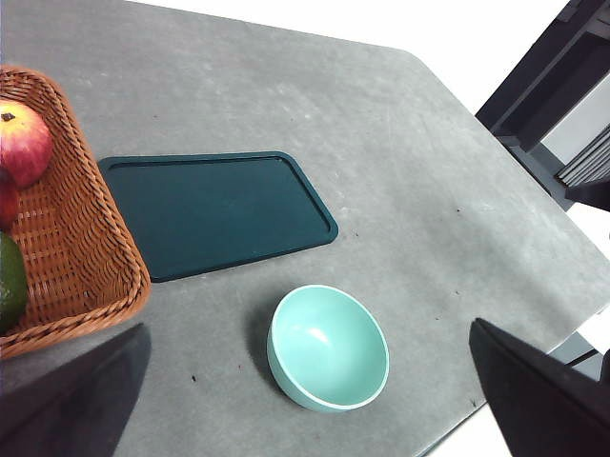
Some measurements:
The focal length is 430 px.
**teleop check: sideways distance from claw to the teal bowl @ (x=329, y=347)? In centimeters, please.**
1.6 centimeters right, more or less.

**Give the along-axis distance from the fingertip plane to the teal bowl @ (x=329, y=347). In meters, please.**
The teal bowl @ (x=329, y=347): 0.269 meters.

